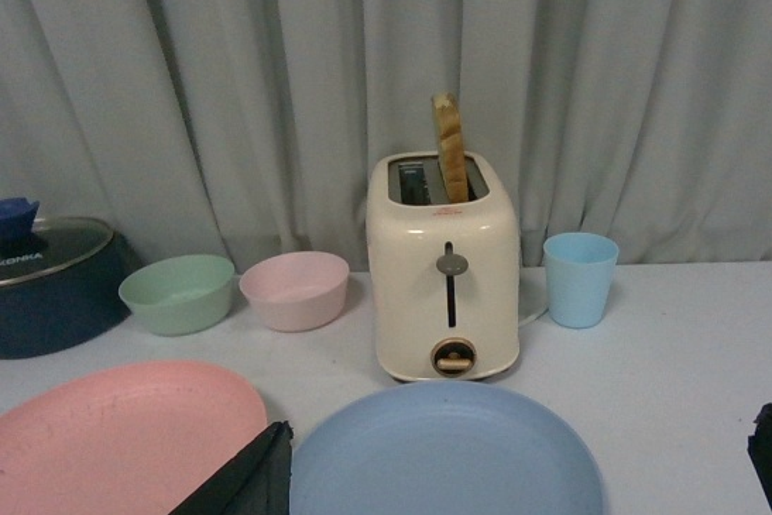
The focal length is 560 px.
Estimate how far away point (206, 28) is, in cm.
56.2
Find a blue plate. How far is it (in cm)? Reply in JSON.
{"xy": [446, 504], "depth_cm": 40.3}
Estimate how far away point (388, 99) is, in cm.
59.7
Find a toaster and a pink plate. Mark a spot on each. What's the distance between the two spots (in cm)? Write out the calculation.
Toaster: pixel (443, 256), depth ~ 44.6 cm
Pink plate: pixel (107, 450), depth ~ 46.0 cm
Gap in the image plane ~ 32.0 cm
Depth gap = 46.0 - 44.6 = 1.4 cm
Distance = sqrt(gap in the image plane**2 + depth gap**2) = sqrt(32.0**2 + 1.4**2) = 32.0 cm
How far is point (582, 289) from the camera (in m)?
0.58
